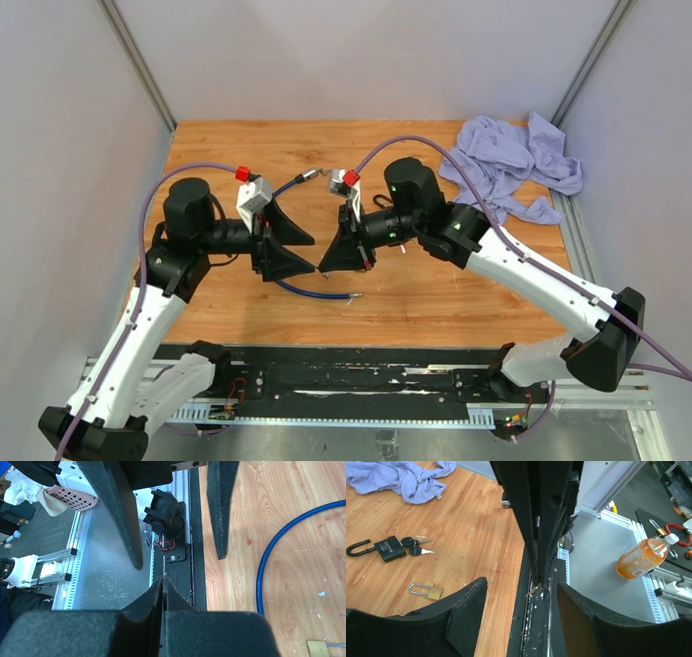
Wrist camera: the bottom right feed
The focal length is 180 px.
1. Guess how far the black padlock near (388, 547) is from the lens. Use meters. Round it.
Approximately 0.41 m.
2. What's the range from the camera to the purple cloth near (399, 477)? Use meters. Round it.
Approximately 0.53 m.
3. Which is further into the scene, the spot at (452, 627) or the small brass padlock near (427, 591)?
The small brass padlock near (427, 591).
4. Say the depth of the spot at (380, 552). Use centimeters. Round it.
Approximately 40 cm.
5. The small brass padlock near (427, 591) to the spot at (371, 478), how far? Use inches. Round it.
Approximately 15 in.
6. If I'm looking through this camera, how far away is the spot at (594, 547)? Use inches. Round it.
Approximately 28 in.
